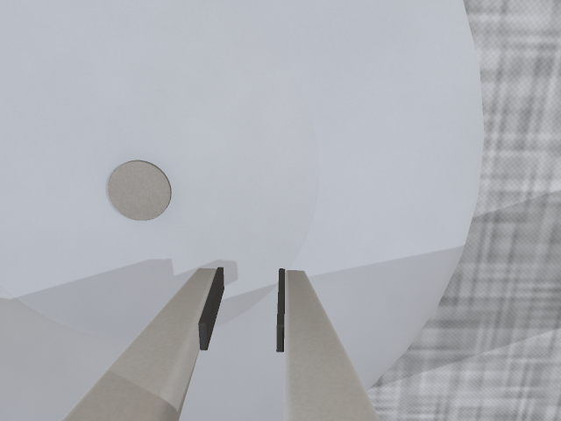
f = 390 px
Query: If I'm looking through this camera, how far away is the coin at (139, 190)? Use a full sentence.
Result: Looking through the camera, the coin at (139, 190) is about 0.140 m away.
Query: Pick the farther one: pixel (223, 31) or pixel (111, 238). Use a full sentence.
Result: Comparing how far pixel (223, 31) and pixel (111, 238) are from the camera, the farther is pixel (111, 238).
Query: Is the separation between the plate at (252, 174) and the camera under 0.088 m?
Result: No.
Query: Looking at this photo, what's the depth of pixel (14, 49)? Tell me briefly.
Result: By my estimate, pixel (14, 49) is 0.127 m from the camera.
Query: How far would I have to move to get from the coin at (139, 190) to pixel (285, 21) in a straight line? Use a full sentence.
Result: Between the coin at (139, 190) and pixel (285, 21), the distance is 0.075 m.
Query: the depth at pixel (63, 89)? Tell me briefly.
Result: The z-distance from the camera to pixel (63, 89) is 0.131 m.
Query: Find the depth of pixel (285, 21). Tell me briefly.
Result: The depth of pixel (285, 21) is 0.125 m.
